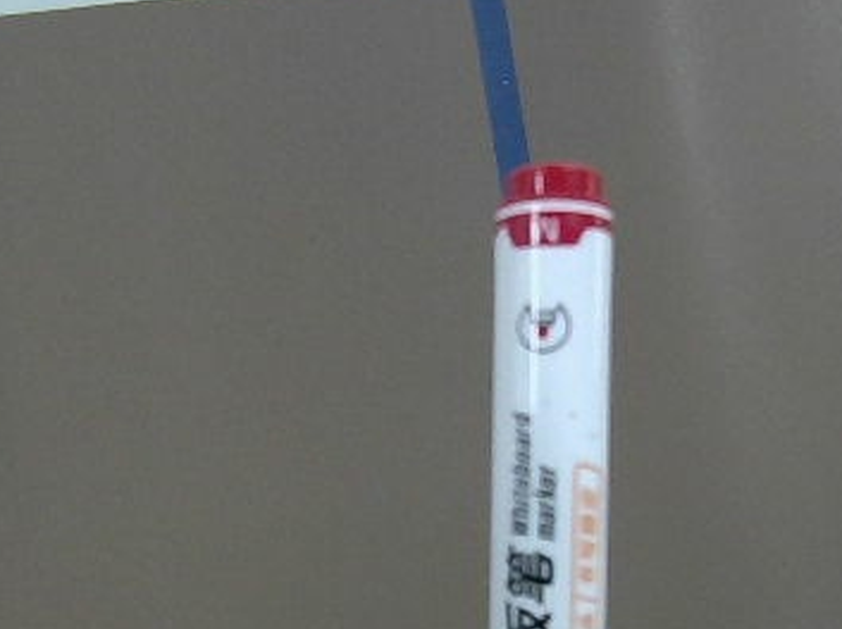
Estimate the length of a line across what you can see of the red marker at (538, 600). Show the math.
True size ≈ 1.2 cm
Opposite edges: (491, 600), (603, 602)
Apparent size = sqrt((603 - 491)^2 + (602 - 600)^2) = 112 px
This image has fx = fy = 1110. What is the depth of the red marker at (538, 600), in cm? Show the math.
Depth = focal length * true size / apparent size = 1110 * 1.2 / 112 = 11.9 cm
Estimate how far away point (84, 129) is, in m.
0.32
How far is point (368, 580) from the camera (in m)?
0.32
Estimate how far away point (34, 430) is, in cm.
31.7
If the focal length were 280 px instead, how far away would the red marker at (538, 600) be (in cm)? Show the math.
Depth = focal length * true size / apparent size = 280 * 1.2 / 112 = 3.0 cm
